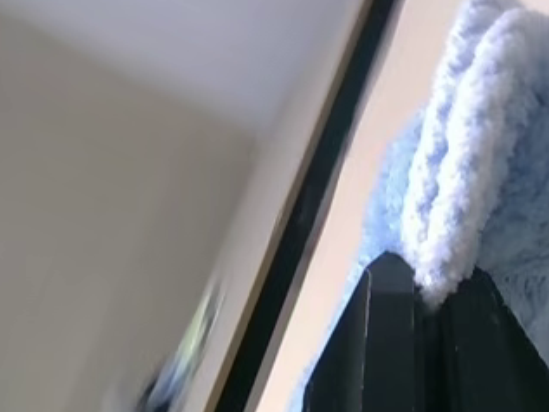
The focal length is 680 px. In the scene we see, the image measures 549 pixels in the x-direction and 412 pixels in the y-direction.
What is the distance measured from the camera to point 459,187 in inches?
4.20

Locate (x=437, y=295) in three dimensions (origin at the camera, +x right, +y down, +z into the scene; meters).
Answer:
(0.024, 0.013, 0.100)

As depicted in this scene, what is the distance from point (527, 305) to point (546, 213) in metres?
0.018

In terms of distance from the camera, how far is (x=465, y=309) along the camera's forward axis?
0.312ft

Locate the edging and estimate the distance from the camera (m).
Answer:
[471,170], 0.107 m

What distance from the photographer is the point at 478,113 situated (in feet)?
0.360

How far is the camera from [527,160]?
11.7 centimetres

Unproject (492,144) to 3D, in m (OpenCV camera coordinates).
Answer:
(0.035, -0.010, 0.108)

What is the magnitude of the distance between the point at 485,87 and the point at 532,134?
13 mm

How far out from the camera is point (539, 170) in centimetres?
11.7

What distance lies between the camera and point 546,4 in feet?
1.135

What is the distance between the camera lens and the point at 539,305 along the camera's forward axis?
0.407ft

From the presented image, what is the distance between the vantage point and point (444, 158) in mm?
116
